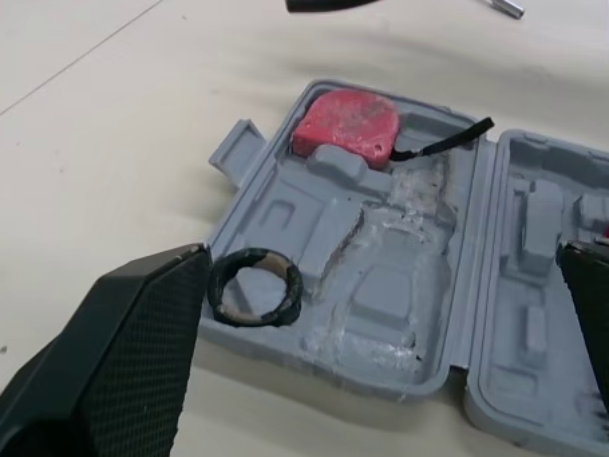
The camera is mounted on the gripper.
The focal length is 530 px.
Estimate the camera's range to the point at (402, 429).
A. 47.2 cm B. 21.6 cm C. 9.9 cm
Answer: B.
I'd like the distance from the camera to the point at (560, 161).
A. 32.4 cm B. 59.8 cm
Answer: A.
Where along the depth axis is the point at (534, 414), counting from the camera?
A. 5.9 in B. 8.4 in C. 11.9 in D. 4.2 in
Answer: B.
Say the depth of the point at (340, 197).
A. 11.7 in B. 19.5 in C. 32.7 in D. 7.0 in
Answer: A.
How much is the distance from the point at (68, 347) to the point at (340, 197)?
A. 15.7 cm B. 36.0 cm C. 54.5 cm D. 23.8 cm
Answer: D.
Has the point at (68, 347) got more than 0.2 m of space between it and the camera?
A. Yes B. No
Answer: B.
